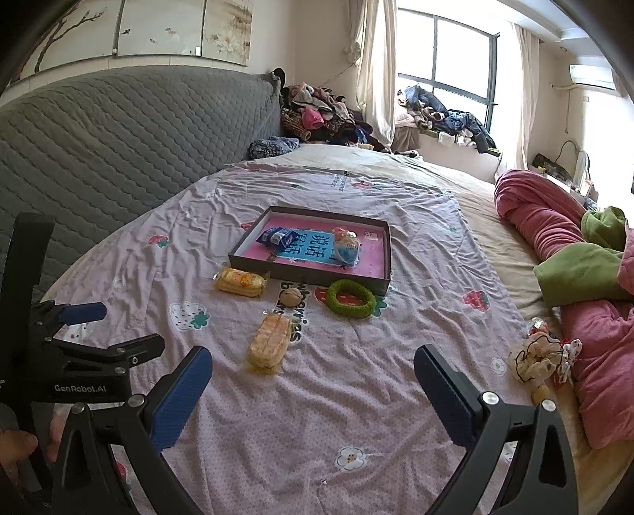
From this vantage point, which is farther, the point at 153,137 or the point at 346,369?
the point at 153,137

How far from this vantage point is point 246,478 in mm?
177

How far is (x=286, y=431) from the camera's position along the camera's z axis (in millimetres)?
224

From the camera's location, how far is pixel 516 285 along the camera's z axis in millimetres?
450

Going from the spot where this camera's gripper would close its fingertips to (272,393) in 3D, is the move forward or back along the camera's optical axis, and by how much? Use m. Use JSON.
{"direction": "forward", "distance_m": 0.131}

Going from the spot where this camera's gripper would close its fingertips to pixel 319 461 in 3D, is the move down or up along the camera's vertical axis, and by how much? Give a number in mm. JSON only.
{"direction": "down", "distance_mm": 154}

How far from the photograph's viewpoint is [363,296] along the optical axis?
1.313 feet

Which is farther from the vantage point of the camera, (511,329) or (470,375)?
(511,329)

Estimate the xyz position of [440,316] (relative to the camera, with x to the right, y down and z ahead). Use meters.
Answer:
(0.212, 0.067, 0.368)

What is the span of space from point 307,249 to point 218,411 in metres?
0.364

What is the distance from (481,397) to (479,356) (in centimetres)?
31.5

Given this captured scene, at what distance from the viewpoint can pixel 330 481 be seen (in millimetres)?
182

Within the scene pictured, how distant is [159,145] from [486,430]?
1.044 metres

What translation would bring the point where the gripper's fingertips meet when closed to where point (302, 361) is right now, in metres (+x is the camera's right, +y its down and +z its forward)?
(-0.017, 0.072, 0.173)

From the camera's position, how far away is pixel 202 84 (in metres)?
0.790

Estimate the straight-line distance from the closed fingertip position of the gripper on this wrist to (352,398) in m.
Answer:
0.175

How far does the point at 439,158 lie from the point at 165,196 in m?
2.781

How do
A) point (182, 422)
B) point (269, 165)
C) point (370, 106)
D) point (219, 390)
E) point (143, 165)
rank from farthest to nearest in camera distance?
point (370, 106) → point (269, 165) → point (143, 165) → point (219, 390) → point (182, 422)

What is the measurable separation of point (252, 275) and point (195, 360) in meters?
0.332

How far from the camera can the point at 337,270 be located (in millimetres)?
464

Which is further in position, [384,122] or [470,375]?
[384,122]

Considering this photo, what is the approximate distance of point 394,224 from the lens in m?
0.612

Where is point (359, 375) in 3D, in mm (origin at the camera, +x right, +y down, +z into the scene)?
(57, 124, 286)

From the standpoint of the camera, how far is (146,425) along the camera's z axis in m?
0.054

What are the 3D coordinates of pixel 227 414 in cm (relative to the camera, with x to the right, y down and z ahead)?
(-9.9, 15.6, 23.2)

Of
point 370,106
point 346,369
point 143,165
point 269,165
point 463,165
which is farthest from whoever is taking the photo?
point 463,165

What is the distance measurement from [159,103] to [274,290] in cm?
87.5
